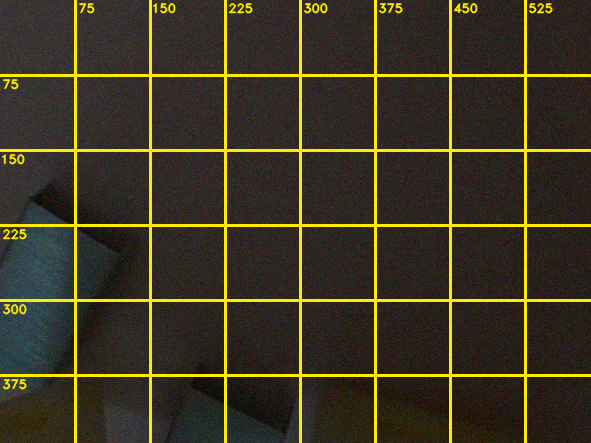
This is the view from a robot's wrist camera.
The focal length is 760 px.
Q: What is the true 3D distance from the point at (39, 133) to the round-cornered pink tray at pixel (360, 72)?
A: Approximately 0.039m.
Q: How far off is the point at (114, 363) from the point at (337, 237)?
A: I get 0.035m.
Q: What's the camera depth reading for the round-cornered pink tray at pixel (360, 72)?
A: Estimated at 0.078m.
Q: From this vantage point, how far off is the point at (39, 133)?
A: Its depth is about 0.087m.
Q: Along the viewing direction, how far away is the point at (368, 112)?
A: Its depth is about 0.079m.
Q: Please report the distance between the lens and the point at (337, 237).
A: Close to 0.085m.
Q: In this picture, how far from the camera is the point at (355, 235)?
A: 0.085m.
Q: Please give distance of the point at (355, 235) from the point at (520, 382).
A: 0.025m
